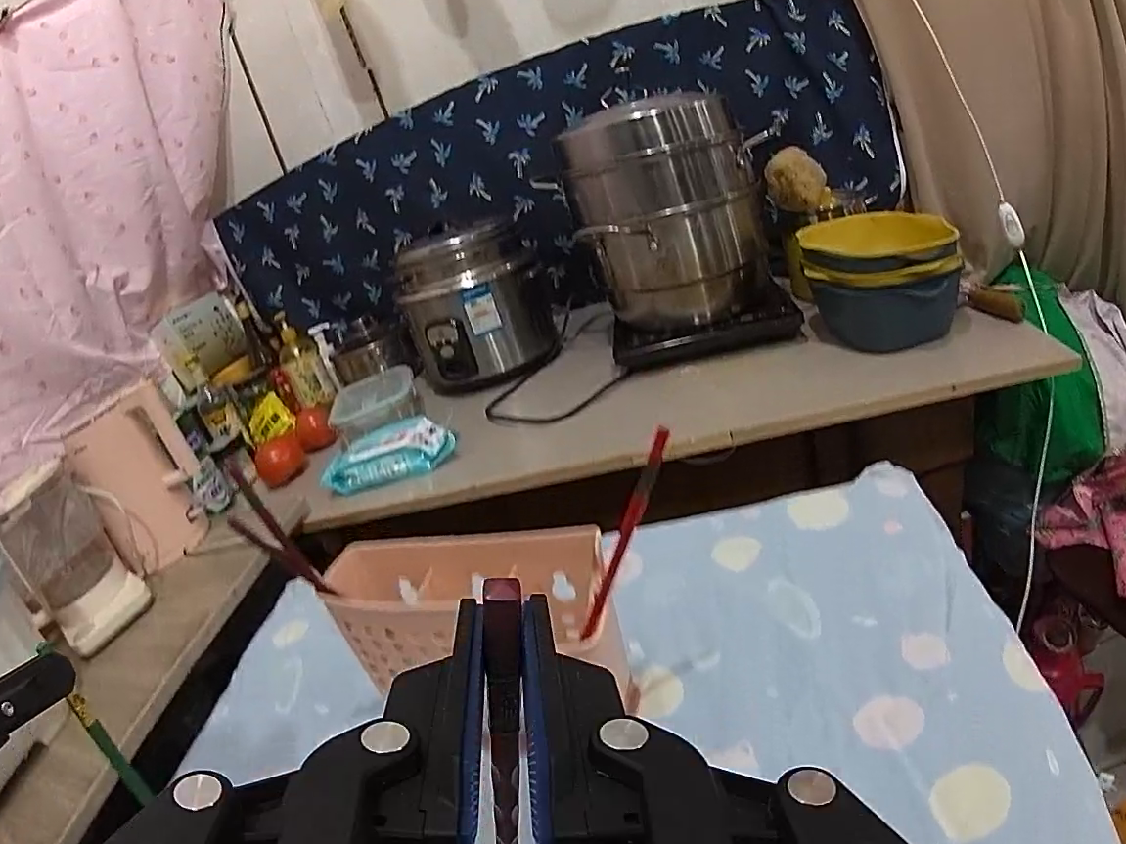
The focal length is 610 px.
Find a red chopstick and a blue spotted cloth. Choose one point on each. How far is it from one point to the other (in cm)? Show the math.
Red chopstick: at (655, 458), depth ≈ 32.3 cm
Blue spotted cloth: at (830, 630), depth ≈ 38.9 cm
Offset across the image ≈ 20.0 cm
Depth offset = 38.9 - 32.3 = 6.6 cm
Straight-line distance = sqrt(offset across the image^2 + depth offset^2) = sqrt(20.0^2 + 6.6^2) = 21.1 cm
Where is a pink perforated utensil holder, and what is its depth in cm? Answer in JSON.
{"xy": [379, 607], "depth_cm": 35.8}
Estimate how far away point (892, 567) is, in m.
0.413
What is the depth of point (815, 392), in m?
0.642
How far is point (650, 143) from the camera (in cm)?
68.9
